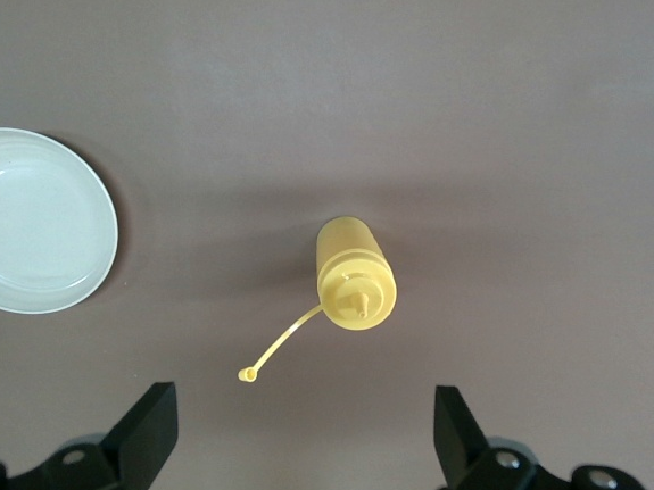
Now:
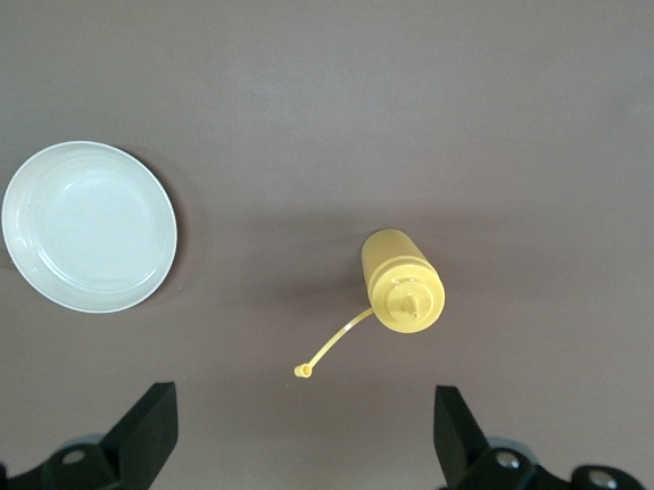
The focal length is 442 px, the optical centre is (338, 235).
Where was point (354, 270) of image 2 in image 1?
[309, 259]
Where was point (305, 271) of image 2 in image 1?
[258, 262]
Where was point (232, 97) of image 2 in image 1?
[171, 77]
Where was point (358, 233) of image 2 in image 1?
[313, 221]
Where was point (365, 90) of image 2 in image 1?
[316, 69]
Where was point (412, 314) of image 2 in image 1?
[360, 313]
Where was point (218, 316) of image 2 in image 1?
[168, 312]
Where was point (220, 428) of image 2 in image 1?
hidden
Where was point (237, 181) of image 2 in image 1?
[181, 169]
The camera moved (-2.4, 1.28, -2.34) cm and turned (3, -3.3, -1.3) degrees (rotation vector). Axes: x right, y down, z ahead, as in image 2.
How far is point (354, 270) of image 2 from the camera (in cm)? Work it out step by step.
Same point in image 1: (309, 259)
Lens distortion: small
With the camera's turn undone = (309, 259) rotated by (-3, 3.3, 1.3) degrees = (334, 282)
Shift in x = 334 - 354 = -20 px
Pixels from centre = 334 - 338 = -4 px
Depth = (focal length * move right - pixels from centre * move ahead) / shift = (442 * (-2.4) - (-4) * (-2.34)) / (-20) = (-1060.8 - 9.36) / (-20) = -1070.16 / (-20) = 53.5 cm
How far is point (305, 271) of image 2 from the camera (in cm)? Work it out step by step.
Same point in image 1: (258, 262)
Lens distortion: small
With the camera's turn undone = (258, 262) rotated by (-3, 3.3, 1.3) degrees = (283, 283)
Shift in x = 283 - 305 = -22 px
Pixels from centre = 283 - 338 = -55 px
Depth = (focal length * move right - pixels from centre * move ahead) / shift = (442 * (-2.4) - (-55) * (-2.34)) / (-22) = (-1060.8 - 128.7) / (-22) = -1189.5 / (-22) = 54.1 cm
